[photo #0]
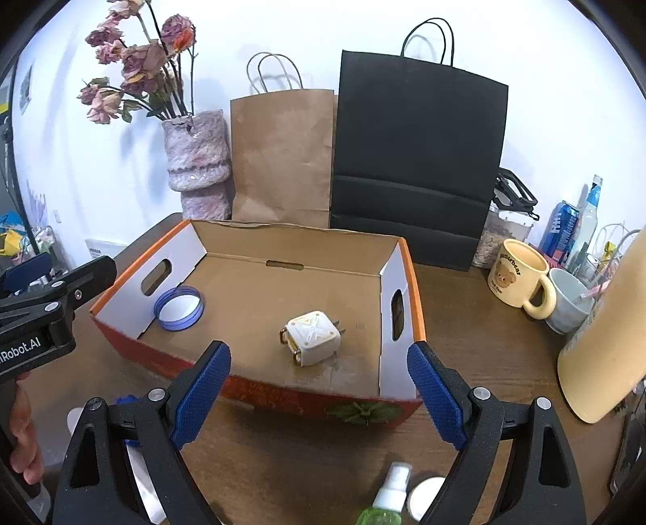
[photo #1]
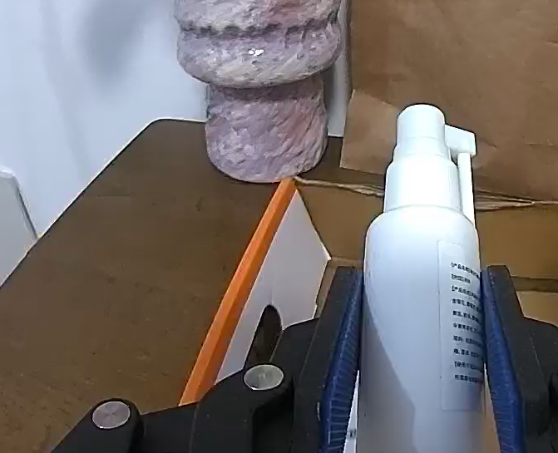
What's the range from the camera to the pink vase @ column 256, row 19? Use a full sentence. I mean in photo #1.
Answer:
Measured from the camera, the pink vase @ column 256, row 19 is 32.1 cm away.
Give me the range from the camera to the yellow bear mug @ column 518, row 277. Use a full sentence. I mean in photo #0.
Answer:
The camera is separated from the yellow bear mug @ column 518, row 277 by 27.9 cm.
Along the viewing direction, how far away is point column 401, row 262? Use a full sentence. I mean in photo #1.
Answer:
Point column 401, row 262 lies at roughly 10.7 cm from the camera.
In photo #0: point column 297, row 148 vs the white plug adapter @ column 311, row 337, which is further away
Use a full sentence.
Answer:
Depth comparison of point column 297, row 148 and the white plug adapter @ column 311, row 337: the farther is point column 297, row 148.
